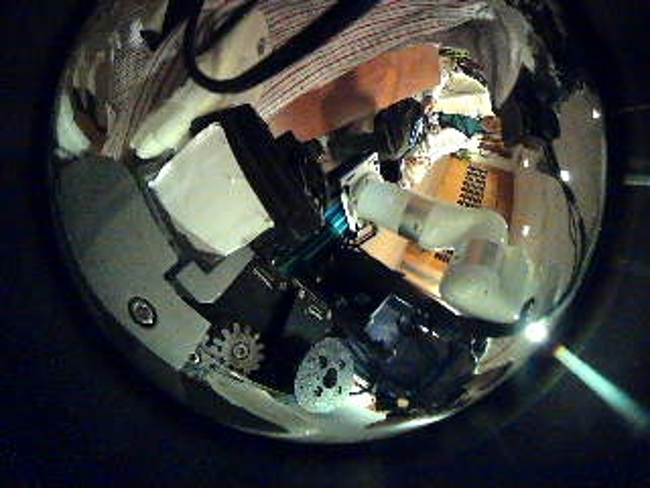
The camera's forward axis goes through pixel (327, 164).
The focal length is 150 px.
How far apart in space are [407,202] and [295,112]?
243 millimetres

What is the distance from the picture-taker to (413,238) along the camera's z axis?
0.236m

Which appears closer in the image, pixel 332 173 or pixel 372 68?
pixel 372 68

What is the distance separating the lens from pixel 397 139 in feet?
2.319

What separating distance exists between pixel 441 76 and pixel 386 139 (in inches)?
23.57

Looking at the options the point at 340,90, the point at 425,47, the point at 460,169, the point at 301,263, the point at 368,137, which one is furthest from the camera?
the point at 460,169

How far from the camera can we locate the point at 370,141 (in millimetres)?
760

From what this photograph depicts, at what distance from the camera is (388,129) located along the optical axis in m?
0.743

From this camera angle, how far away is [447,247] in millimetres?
197

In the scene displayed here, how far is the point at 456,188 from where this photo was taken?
4155 millimetres

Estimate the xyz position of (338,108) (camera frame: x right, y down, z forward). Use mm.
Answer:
(14, -73, 195)

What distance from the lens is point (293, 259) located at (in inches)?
10.84

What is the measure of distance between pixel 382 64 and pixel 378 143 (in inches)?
20.90

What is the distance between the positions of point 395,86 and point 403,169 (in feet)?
2.102

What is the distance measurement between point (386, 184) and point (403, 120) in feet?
1.762

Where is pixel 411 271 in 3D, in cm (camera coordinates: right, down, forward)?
(249.2, 316.8, 359.7)

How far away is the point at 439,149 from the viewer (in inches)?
34.24

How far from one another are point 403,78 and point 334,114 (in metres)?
0.219

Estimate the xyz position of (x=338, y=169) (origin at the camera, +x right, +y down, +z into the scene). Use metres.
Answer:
(0.023, 0.011, 0.328)

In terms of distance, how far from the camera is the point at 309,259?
305mm

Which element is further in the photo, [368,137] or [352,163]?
[368,137]

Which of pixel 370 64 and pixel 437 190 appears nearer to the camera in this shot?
pixel 370 64

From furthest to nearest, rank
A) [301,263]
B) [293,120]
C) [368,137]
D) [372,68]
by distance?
1. [368,137]
2. [301,263]
3. [372,68]
4. [293,120]
